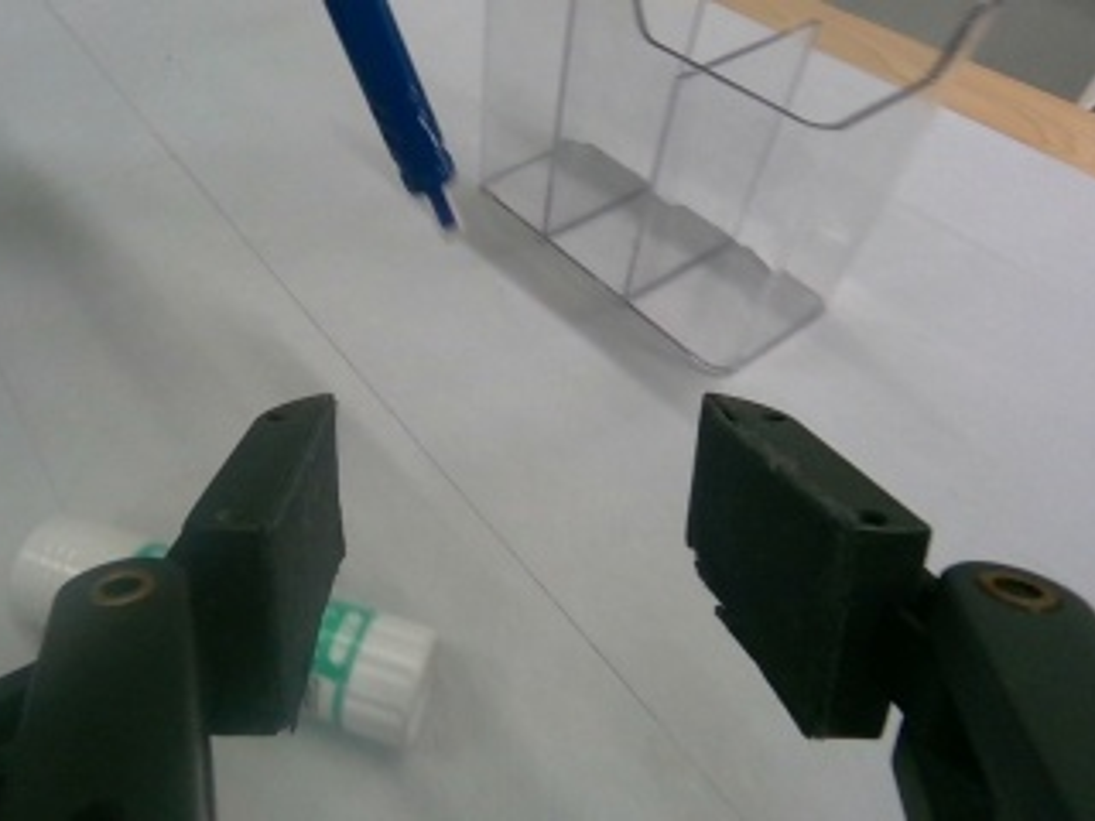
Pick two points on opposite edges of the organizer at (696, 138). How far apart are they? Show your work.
True size ≈ 13.8 cm
Edge pixels: (484, 186), (891, 186)
Size in pixels = 891 - 484 = 407 px
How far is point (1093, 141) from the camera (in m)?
0.352
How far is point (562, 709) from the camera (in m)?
0.168
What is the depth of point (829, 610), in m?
0.070
